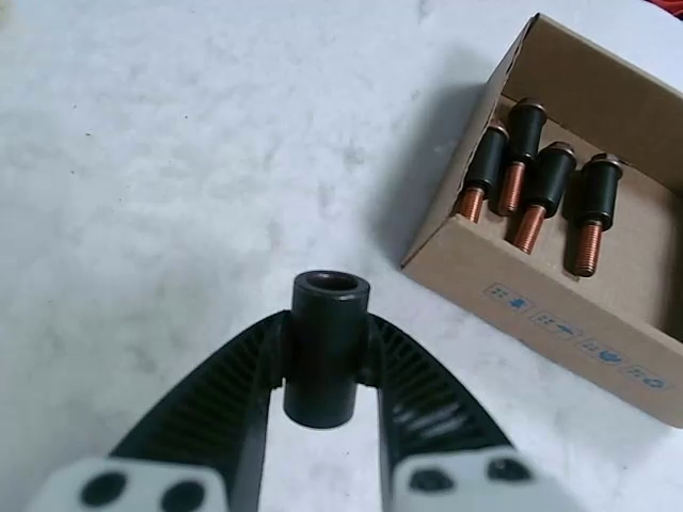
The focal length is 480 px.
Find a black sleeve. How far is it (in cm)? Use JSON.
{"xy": [327, 367], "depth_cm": 12.2}
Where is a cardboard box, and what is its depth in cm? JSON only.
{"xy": [534, 303], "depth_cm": 18.7}
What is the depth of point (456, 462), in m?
0.080
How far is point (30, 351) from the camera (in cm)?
18.4
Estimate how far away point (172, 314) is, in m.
0.199
